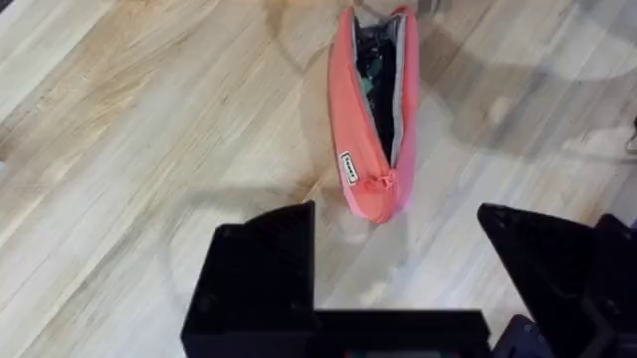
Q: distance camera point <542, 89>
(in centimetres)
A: 47.4 cm.
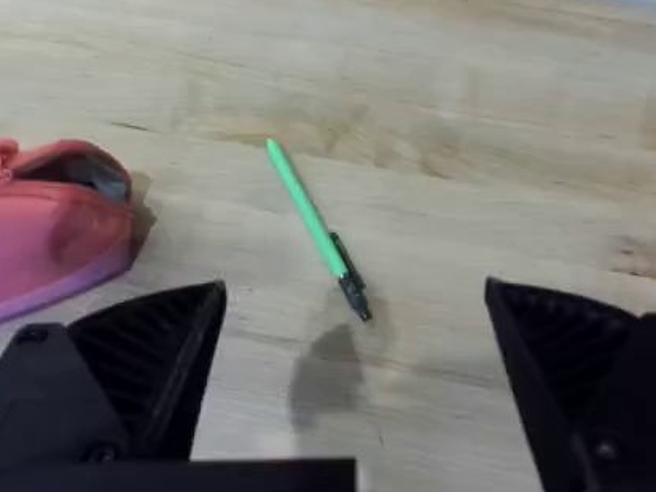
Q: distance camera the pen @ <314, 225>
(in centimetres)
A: 39.8 cm.
